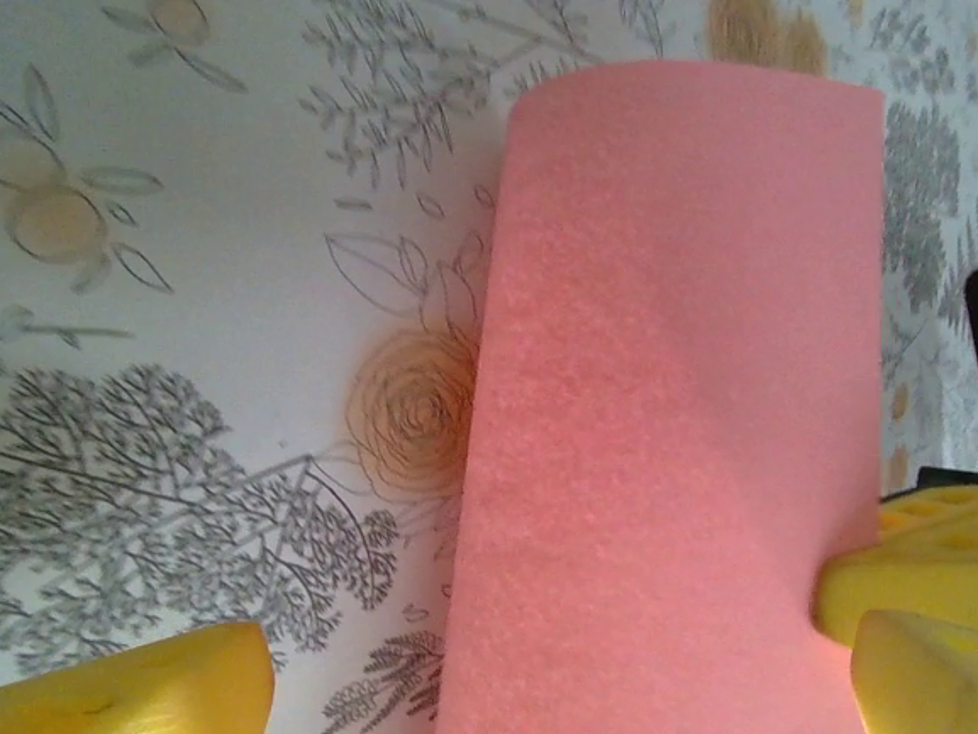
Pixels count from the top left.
Along the approach direction, how far is the pink paper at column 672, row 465 past the fingertips? Give it in cm. A rough figure will do. Write numbers in words. Answer: four centimetres
If you want to line up with the pink paper, is it a left or a right move? Answer: right
